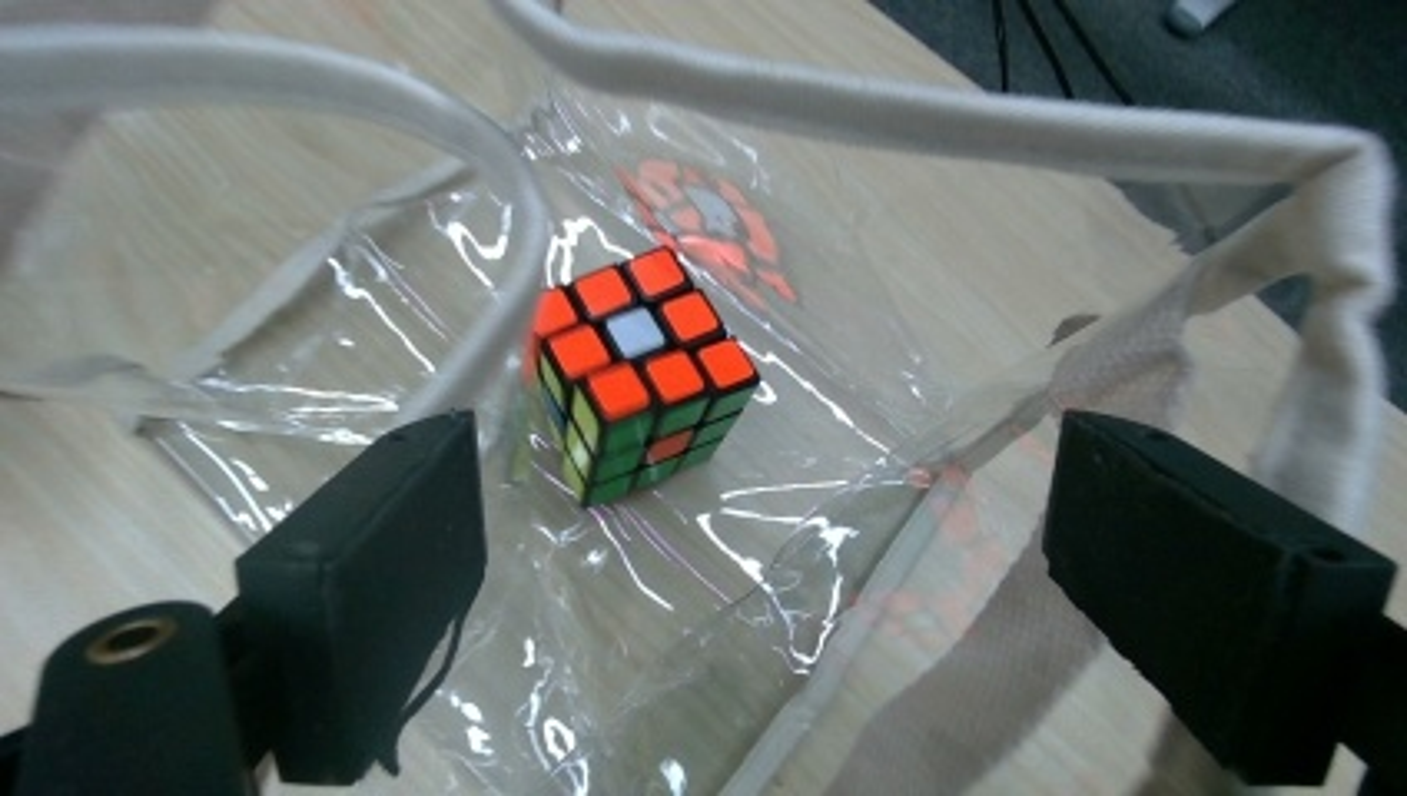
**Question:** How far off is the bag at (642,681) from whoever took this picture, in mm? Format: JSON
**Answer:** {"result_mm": 246}

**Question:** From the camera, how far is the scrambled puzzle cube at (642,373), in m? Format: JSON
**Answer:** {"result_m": 0.227}

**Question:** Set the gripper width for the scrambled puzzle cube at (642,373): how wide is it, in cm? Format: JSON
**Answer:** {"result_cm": 6.6}

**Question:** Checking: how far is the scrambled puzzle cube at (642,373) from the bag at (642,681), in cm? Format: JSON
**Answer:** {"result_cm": 10.7}

